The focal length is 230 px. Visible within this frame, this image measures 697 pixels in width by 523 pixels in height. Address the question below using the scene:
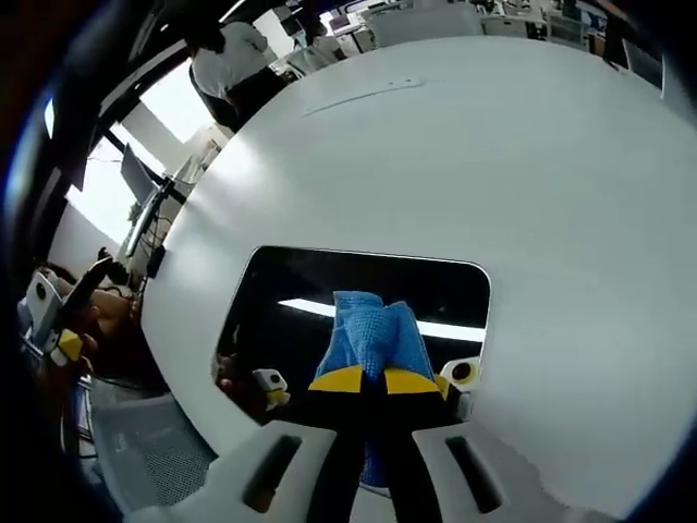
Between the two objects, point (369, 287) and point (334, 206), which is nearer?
point (369, 287)

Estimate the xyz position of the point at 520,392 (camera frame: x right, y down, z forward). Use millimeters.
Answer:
(90, 71, 91)

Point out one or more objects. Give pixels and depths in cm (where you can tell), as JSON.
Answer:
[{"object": "table", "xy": [457, 153], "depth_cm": 18.4}, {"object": "blue cloth", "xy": [369, 332], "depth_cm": 10.5}, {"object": "mirror", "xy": [327, 305]}]

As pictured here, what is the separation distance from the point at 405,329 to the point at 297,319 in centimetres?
9.4

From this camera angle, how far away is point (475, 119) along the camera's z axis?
0.198 meters

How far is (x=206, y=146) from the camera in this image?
3.416 meters

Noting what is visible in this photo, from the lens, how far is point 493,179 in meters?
0.157

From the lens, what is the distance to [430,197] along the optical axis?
0.174m

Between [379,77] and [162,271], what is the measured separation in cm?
67.8

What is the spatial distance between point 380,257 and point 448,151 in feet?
0.418

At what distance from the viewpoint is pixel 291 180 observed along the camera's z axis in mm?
276

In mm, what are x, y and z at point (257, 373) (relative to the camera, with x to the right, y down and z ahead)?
(-86, 91, 164)

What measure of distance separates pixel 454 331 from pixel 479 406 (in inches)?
1.90

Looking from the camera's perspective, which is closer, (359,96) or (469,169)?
(469,169)

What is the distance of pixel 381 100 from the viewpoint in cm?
29.6

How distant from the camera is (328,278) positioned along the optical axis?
176mm

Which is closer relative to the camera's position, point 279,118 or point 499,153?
point 499,153

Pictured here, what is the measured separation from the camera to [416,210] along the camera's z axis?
0.174m
